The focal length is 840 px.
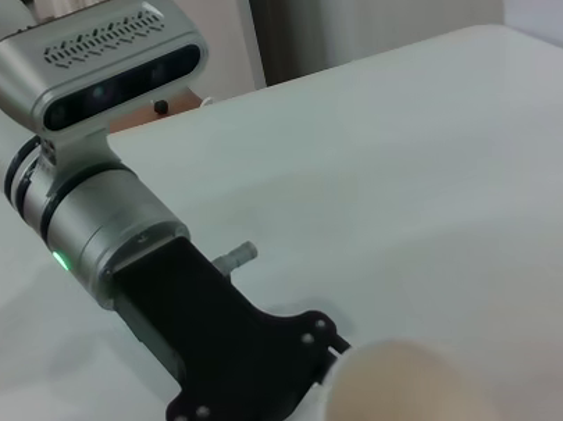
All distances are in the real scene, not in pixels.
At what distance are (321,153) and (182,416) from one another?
414 millimetres

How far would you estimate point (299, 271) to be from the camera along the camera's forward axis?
1.818 feet

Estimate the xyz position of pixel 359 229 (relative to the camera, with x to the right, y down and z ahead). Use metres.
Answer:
(0.054, 0.014, 0.590)

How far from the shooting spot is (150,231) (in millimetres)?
380

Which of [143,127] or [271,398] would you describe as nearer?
[271,398]

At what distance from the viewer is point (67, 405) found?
46.7cm

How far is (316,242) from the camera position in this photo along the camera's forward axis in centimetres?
58.3

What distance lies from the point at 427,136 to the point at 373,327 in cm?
25.9

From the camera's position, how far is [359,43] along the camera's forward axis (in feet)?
5.464

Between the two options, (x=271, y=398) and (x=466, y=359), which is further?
(x=466, y=359)

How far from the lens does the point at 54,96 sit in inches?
13.07

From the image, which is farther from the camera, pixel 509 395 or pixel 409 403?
pixel 509 395

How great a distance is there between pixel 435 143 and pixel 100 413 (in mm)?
365

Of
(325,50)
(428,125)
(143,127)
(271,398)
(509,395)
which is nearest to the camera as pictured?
(271,398)

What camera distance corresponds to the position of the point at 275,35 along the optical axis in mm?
2124

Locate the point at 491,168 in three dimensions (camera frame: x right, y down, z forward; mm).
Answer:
(156, -31, 641)

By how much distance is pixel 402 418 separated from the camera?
33.1cm

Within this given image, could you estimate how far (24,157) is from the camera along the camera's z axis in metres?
0.405

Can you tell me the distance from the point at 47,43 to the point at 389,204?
1.071ft

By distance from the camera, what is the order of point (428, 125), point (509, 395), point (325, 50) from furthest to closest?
point (325, 50) → point (428, 125) → point (509, 395)

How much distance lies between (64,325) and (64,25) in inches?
9.50

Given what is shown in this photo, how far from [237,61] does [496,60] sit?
1329mm

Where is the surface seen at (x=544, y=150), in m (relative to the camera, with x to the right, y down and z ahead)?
(0.197, -0.045, 0.653)
